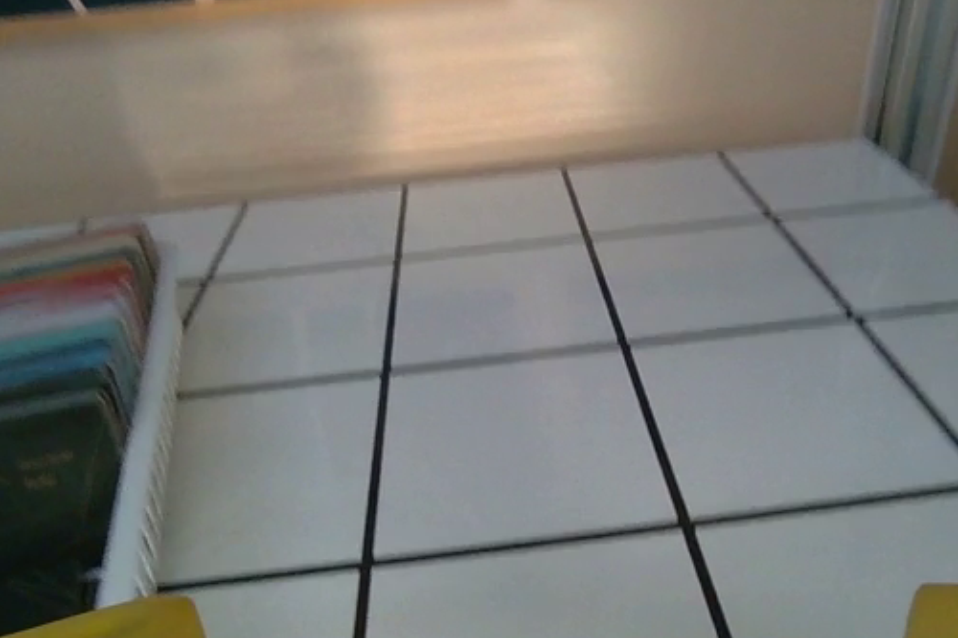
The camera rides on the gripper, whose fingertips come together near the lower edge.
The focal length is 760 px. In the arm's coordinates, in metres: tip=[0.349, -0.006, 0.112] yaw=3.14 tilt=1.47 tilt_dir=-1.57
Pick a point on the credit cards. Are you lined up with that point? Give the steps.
Credit cards: pixel (27, 355)
Spot straight below the gripper: below the picture
Gap right in the picture ≈ -0.163 m
Gap up in the picture ≈ 0.139 m
Picture right, in the arm's axes = (cos(yaw), sin(yaw)) = (cos(3.14), sin(3.14)) = (-1.000, 0.002)
Picture up, in the arm's axes = (-sin(yaw), cos(yaw)) = (-0.002, -1.000)
Move = gap right · picture right + gap up · picture up = -0.163 · (-1.000, 0.002) + 0.139 · (-0.002, -1.000) = (0.163, -0.139) m
New position = tip + move = (0.349, -0.006) + (0.163, -0.139) = (0.512, -0.145) m
Length of the move = √(0.163² + (-0.139)²) = 0.214 m
Lined up (within 0.02 m)? 0.214 ≥ 0.02, so no
